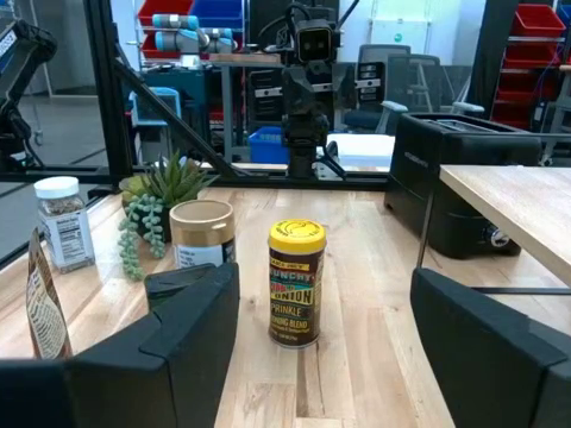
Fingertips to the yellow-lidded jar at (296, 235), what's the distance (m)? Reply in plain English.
Roughly 0.206 meters.
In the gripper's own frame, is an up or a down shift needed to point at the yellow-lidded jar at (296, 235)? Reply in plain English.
Go down.
